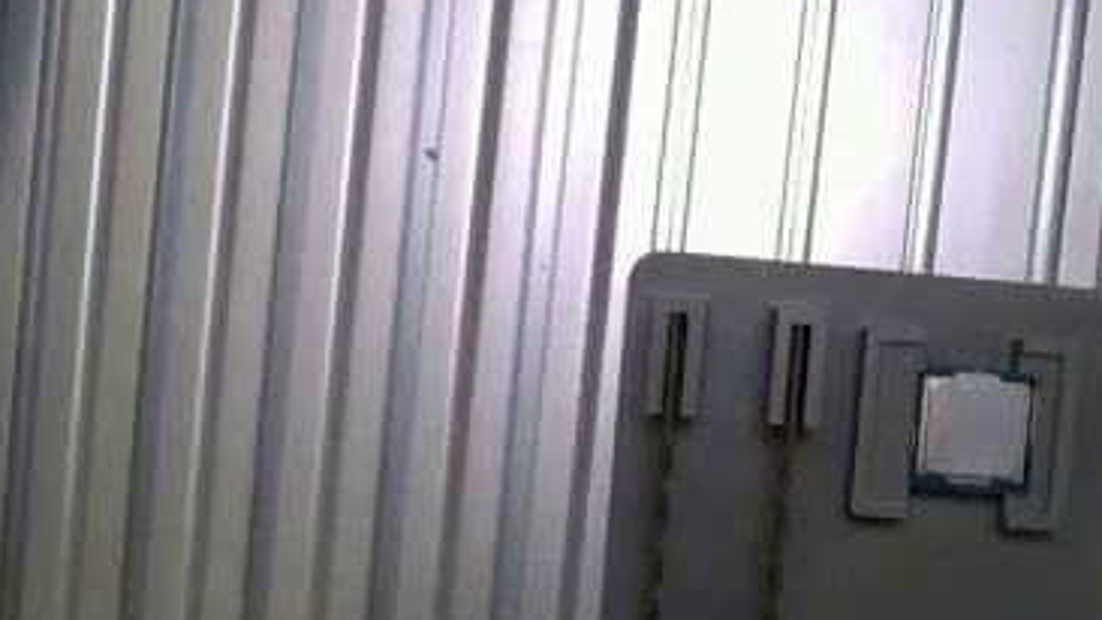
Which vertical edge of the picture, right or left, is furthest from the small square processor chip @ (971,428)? left
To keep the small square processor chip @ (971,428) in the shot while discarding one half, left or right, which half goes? left
